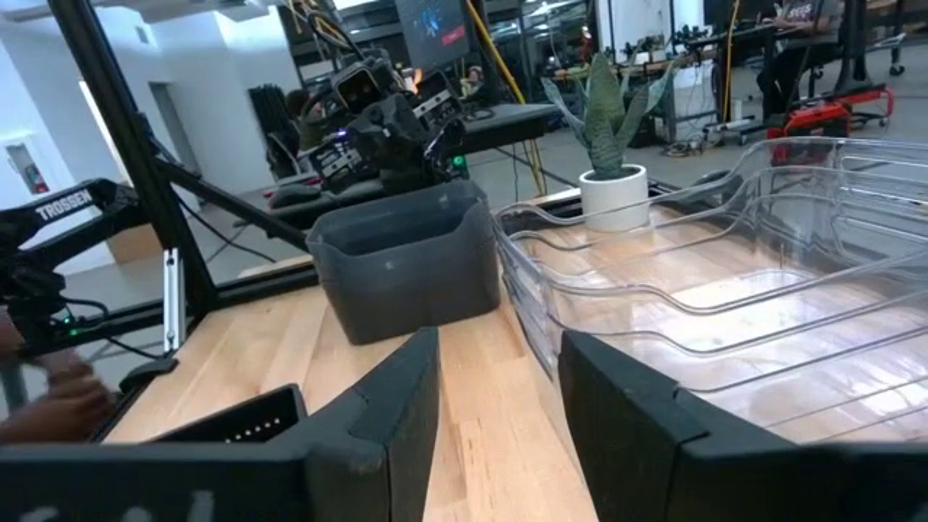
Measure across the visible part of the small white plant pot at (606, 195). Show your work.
Actual size: about 8.6 cm
Opposite edges: (581, 202), (646, 195)
Size in the image = sqrt((646 - 581)^2 + (202 - 195)^2) = 65 px
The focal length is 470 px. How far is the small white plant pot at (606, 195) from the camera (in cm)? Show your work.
Distance from the camera = focal length * actual size / size in the image = 470 * 8.6 / 65 = 62.2 cm
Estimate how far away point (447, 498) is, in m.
0.30
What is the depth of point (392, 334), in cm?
51.4
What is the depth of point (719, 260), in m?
0.51
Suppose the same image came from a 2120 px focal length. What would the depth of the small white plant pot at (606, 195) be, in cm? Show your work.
Distance from the camera = focal length * actual size / size in the image = 2120 * 8.6 / 65 = 280.5 cm
